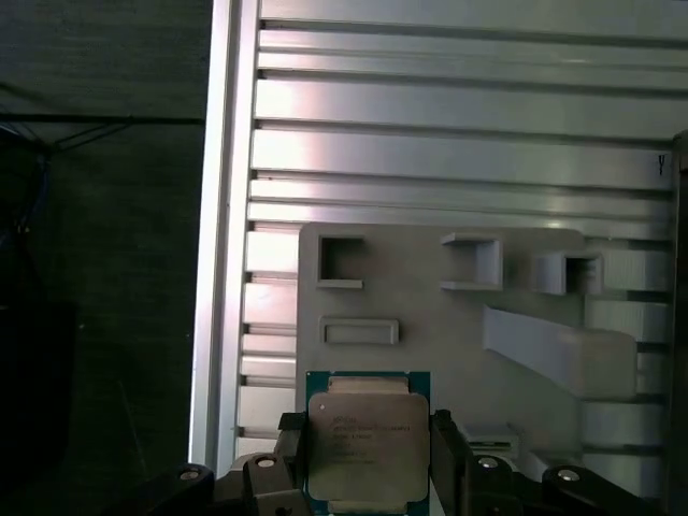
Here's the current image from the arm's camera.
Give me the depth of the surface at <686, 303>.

Looks like 30.9 centimetres.

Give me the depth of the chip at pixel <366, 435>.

Looks like 14.9 centimetres.

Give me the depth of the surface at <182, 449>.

Looks like 116.1 centimetres.

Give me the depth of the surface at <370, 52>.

Looks like 33.4 centimetres.

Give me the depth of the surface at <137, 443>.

Looks like 116.0 centimetres.

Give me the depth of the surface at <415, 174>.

Looks like 33.2 centimetres.

